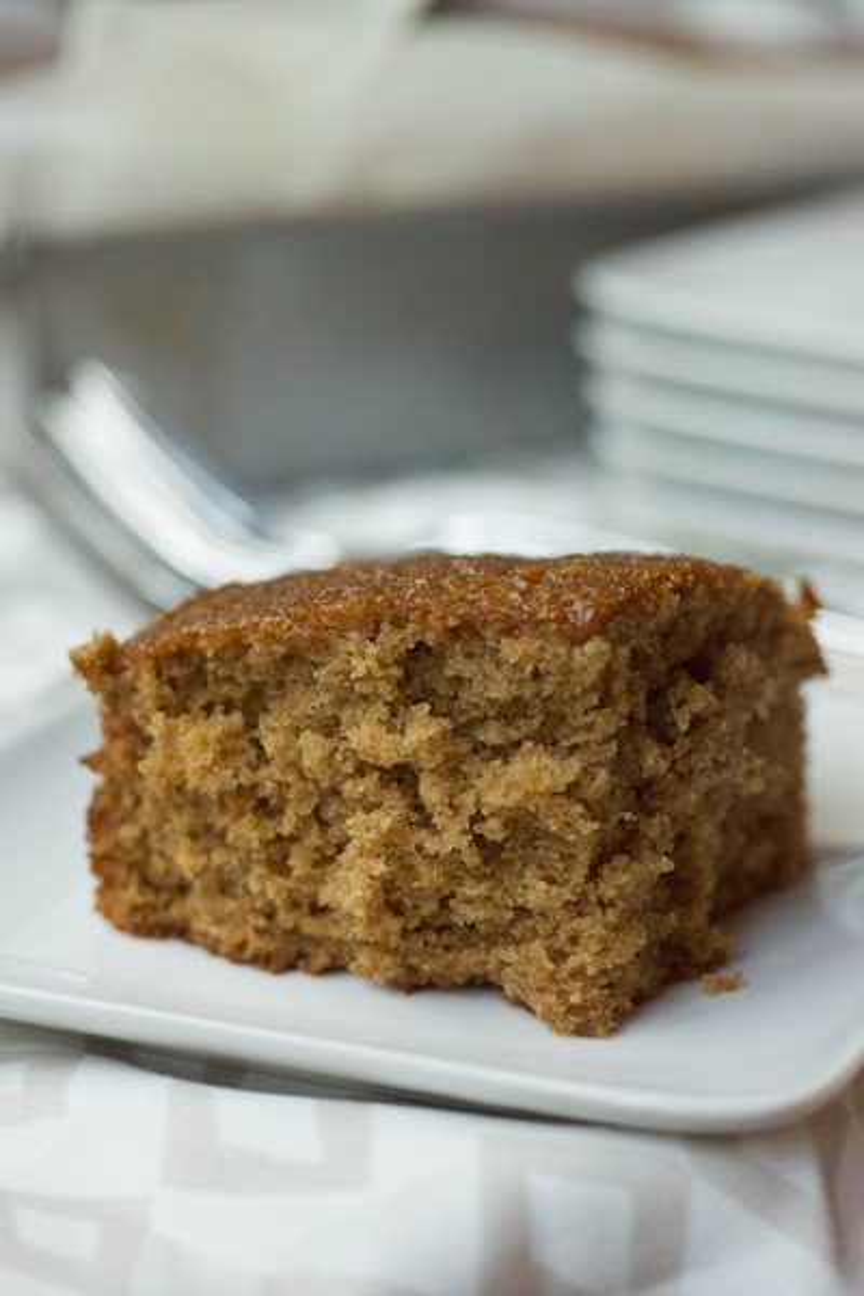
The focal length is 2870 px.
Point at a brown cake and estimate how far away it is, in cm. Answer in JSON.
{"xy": [456, 774], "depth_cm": 32.4}
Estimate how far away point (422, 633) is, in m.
0.320
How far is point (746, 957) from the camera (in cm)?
32.9
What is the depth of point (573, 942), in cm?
32.3
